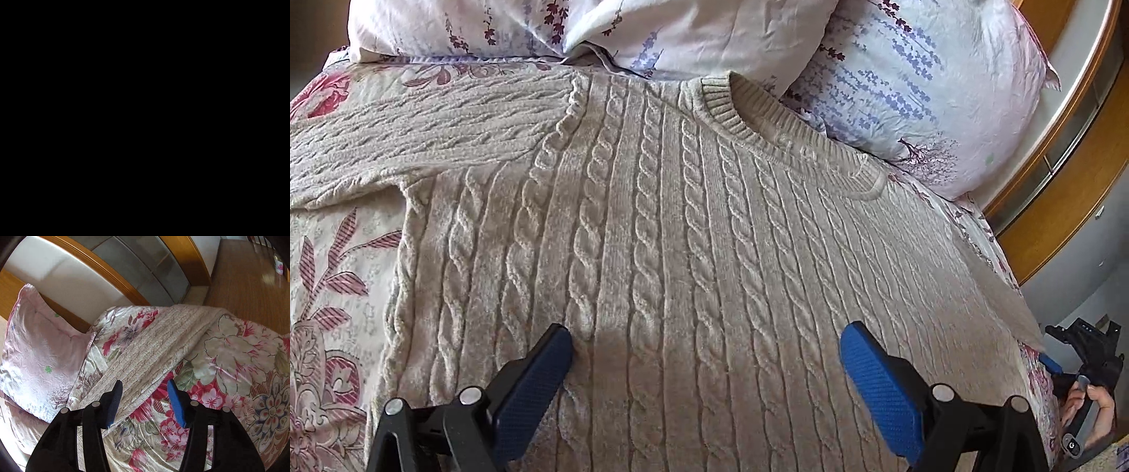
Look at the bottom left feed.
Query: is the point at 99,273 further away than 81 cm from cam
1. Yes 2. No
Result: 2.
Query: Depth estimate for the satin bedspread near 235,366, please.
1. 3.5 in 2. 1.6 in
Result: 1.
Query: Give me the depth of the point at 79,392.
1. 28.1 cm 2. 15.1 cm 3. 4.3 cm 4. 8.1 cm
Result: 1.
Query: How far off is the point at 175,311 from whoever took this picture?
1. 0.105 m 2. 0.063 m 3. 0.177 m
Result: 3.
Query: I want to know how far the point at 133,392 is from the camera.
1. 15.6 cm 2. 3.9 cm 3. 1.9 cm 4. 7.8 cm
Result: 1.
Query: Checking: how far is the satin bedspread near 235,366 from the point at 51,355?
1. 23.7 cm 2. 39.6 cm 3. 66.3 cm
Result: 2.
